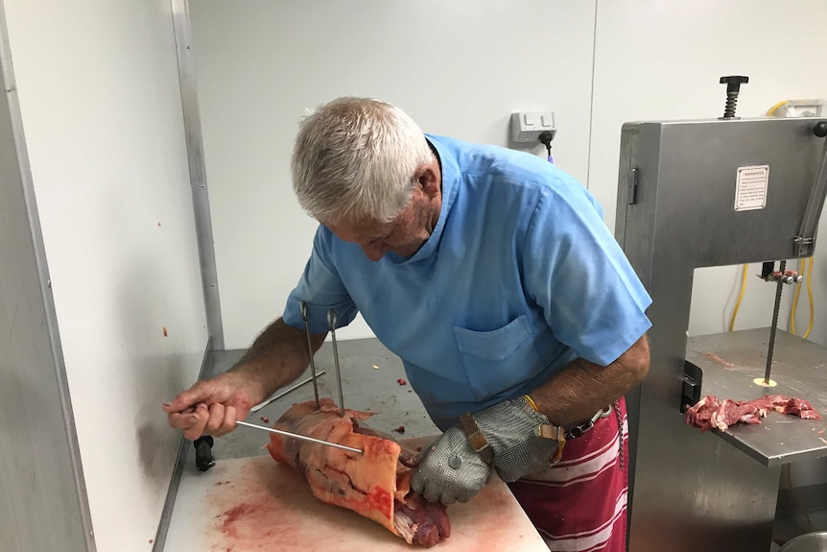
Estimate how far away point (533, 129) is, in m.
1.952
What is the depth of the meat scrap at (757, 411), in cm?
144.9
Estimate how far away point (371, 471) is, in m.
1.001
